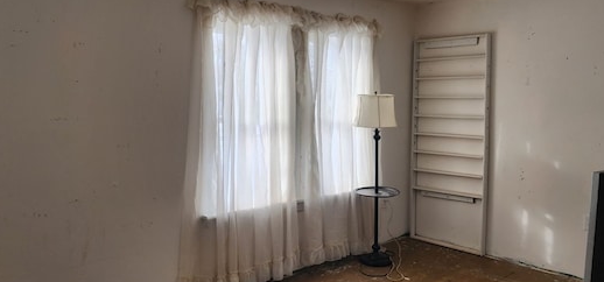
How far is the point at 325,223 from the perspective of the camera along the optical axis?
4.03m

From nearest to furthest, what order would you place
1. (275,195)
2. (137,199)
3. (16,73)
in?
(16,73) → (137,199) → (275,195)

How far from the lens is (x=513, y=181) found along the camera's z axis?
13.5 feet

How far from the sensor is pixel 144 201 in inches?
119

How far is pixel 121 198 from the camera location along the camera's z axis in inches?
115

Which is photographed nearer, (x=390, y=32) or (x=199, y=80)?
(x=199, y=80)

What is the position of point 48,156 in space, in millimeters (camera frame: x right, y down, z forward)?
(-1401, 88, 2629)

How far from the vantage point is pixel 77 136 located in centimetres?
273

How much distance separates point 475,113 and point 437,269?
146 centimetres

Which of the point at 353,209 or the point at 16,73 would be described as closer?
the point at 16,73

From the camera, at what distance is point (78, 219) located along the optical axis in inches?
109

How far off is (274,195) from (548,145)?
7.59ft

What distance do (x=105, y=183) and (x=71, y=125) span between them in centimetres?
40

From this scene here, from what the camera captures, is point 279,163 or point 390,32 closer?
point 279,163

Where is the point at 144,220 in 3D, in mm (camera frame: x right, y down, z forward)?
(-1013, 513, 3031)

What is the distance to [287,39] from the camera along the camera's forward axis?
361 centimetres

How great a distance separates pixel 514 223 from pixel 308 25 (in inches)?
98.1

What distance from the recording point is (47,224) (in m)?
2.64

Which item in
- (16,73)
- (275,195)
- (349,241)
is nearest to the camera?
(16,73)

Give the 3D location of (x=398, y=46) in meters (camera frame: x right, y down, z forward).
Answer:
(0.95, -0.93, 4.63)

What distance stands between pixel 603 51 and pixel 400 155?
1.95m

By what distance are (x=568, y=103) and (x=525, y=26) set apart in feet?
2.46

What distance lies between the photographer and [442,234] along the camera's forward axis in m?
4.63
